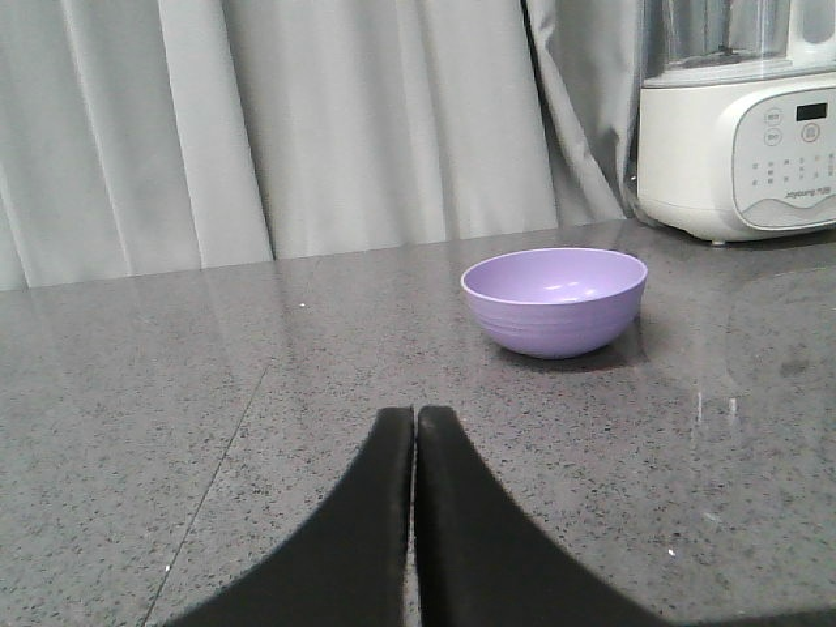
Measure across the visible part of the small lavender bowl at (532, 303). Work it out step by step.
True size ≈ 11.7 cm
Opposite edges: (468, 303), (639, 303)
Apparent size = 639 - 468 = 171 px
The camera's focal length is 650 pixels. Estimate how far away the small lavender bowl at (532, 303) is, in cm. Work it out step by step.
Depth = focal length × true size / apparent size = 650 × 11.7 / 171 = 44.5 cm
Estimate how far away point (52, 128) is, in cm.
82.5
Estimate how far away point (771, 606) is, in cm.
25.2
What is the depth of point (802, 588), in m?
0.258
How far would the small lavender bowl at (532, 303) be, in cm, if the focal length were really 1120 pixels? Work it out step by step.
Depth = focal length × true size / apparent size = 1120 × 11.7 / 171 = 76.6 cm
